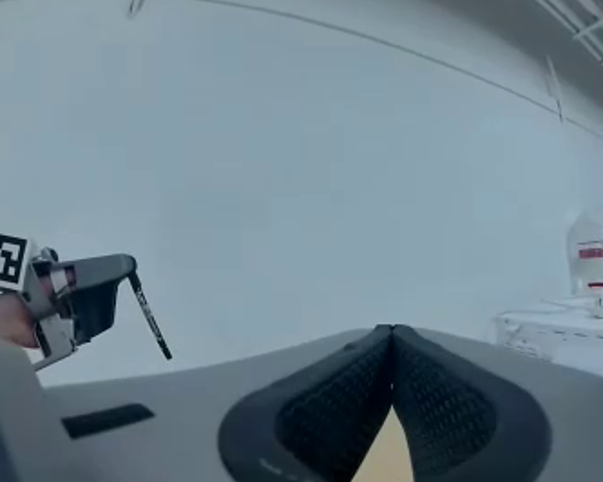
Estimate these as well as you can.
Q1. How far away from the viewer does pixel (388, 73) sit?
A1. 100.1 cm

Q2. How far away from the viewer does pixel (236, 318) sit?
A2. 85.8 cm

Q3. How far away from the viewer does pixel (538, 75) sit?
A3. 126.2 cm

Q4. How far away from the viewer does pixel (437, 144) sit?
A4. 102.7 cm

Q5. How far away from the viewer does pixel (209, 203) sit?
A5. 85.8 cm

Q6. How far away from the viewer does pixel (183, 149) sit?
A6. 84.9 cm

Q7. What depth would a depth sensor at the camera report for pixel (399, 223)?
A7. 96.9 cm

